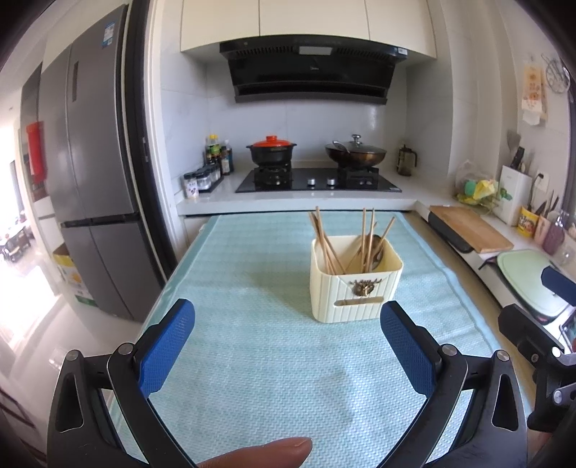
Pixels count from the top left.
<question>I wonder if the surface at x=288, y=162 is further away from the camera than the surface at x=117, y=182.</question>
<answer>Yep.</answer>
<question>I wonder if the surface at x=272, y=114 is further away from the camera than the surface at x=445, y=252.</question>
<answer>Yep.</answer>
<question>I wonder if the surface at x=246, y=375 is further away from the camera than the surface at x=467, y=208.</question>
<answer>Nope.</answer>
